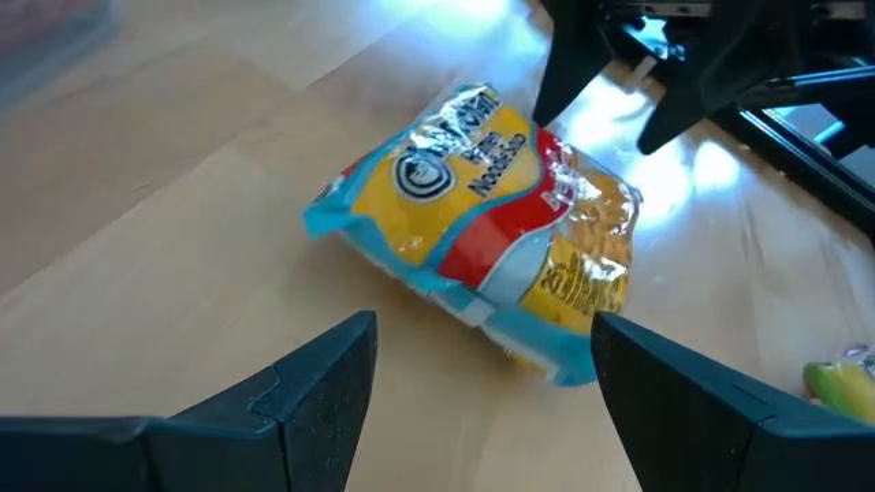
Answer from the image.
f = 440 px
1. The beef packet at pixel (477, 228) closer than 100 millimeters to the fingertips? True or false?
True
